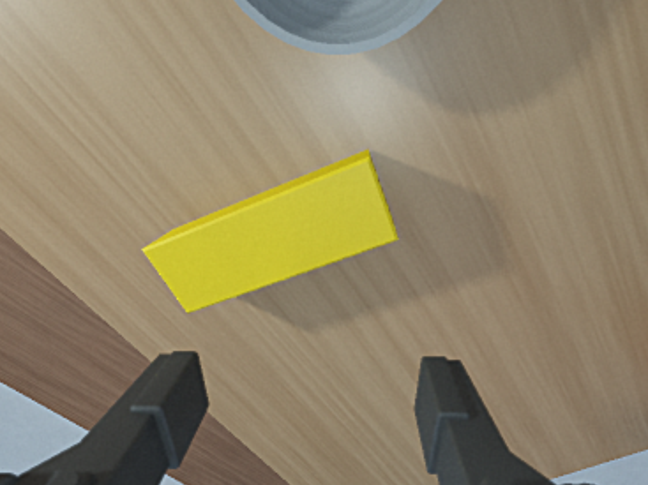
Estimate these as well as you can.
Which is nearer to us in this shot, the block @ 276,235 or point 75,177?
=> the block @ 276,235
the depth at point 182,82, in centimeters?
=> 15.7 cm
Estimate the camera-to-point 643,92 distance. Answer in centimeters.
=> 13.6 cm
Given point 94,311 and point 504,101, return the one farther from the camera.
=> point 94,311
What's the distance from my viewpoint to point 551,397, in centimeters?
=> 19.6 cm
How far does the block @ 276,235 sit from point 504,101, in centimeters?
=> 11.2 cm
